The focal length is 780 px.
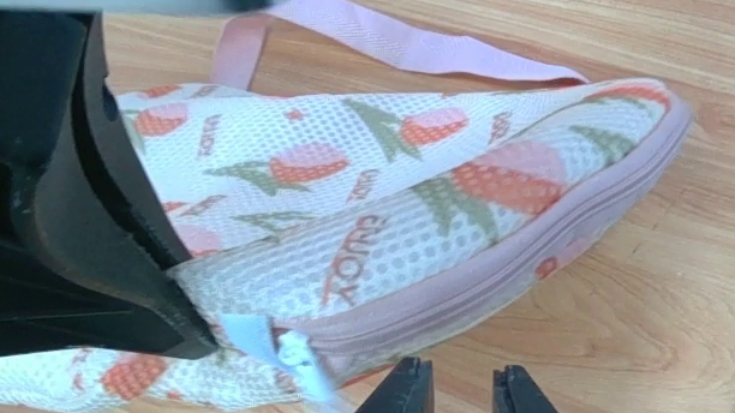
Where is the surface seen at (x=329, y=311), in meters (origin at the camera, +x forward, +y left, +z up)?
(0.176, 0.008, -0.024)

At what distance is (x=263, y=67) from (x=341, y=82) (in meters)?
0.041

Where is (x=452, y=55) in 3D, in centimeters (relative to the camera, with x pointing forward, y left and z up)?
(34.2, -3.8, 6.4)

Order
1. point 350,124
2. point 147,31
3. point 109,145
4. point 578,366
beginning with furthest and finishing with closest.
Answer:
1. point 147,31
2. point 350,124
3. point 578,366
4. point 109,145

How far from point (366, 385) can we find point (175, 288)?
0.144 metres

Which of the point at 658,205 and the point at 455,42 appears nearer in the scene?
the point at 658,205

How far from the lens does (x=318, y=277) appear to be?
178mm

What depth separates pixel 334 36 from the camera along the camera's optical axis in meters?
0.367

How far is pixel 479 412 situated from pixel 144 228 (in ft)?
0.563

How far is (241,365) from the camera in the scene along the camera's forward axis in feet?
0.700

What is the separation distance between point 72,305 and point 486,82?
0.697 ft

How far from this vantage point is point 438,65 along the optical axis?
0.342m

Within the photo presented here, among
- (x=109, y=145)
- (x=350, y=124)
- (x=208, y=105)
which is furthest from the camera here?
(x=208, y=105)

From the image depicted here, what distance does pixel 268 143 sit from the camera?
0.312 m

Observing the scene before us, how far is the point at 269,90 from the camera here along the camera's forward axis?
14.60 inches

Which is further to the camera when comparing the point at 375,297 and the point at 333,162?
the point at 333,162

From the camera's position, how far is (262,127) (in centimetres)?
31.8

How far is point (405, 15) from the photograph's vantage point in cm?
35.8

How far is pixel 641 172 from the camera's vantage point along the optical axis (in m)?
0.203

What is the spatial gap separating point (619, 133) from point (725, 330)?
11.4cm

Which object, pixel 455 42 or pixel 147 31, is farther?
pixel 147 31

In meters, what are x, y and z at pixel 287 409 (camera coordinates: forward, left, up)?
(0.320, 0.032, -0.084)

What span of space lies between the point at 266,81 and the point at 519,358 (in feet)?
0.576
